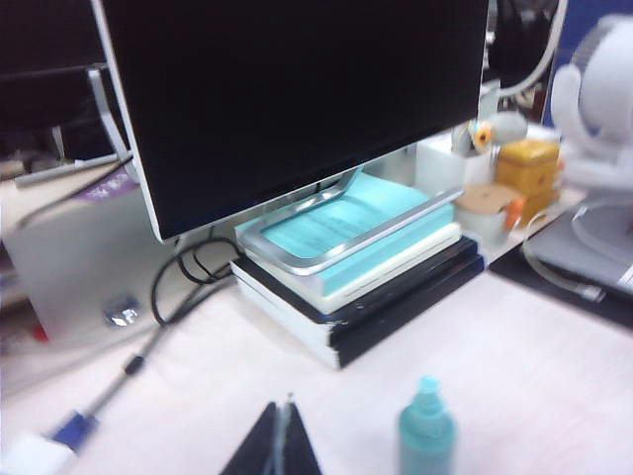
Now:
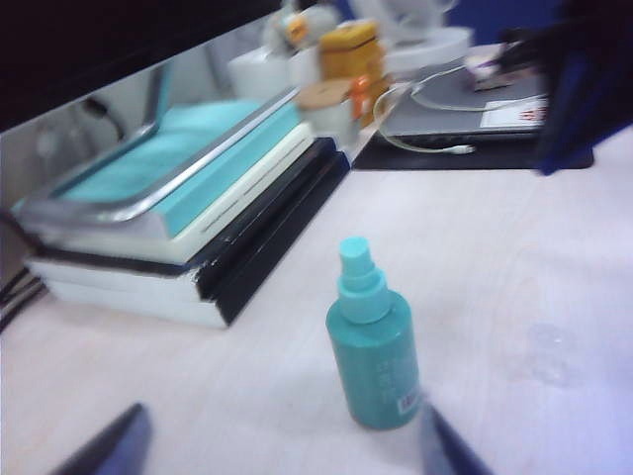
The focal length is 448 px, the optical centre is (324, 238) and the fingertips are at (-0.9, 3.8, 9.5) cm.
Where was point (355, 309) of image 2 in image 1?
[416, 422]
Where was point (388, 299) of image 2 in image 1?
[440, 427]
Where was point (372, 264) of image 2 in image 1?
[436, 399]
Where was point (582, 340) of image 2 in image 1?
out of view
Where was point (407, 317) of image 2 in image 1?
[452, 441]
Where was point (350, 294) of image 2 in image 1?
[416, 412]
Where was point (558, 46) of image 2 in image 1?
out of view
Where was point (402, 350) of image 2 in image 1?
[439, 462]
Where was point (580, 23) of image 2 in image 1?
out of view
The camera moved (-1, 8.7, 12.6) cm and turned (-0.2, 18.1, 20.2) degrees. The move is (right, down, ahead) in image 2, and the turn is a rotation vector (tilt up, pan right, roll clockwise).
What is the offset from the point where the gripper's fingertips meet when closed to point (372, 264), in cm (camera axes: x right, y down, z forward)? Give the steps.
Match in image 1: (436, 399)
Lens distortion: small
Corrected for the turn = (436, 399) rotated by (0.2, -18.1, -20.2) degrees = (341, 368)
Shift in y = 368 - 264 = 104 px
Pixels from centre = 368 - 238 = 130 px
Depth = (focal length × move down - pixels from centre × move ahead) / shift = (448 × 8.7 - 130 × 12.6) / 104 = (3897.6 - 1638) / 104 = 2259.6 / 104 = 21.7 cm
Right of the camera = (x - centre x) × depth / focal length = (372 - 324) × 21.7 / 448 = 2.3 cm
Down from the camera = (y - centre y) × depth / focal length = (264 - 238) × 21.7 / 448 = 1.3 cm
Offset = (right, down, depth) - fingertips = (2.3, 1.3, 21.7) - (-0.9, 3.8, 9.5) = (3.2, -2.5, 12.2) cm
Would the fingertips close on that exact spot? no
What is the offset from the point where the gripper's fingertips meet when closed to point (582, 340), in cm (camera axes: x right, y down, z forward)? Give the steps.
Match in image 1: out of view, so can't triangulate
Depth by eye ≈ 28.6 cm
Right of the camera ≈ 16.3 cm
Down from the camera ≈ 6.5 cm
Offset = (right, down, depth) - fingertips = (16.3, 6.5, 28.6) - (-0.9, 3.8, 9.5) = (17.2, 2.7, 19.1) cm
Would the fingertips close on that exact spot? no
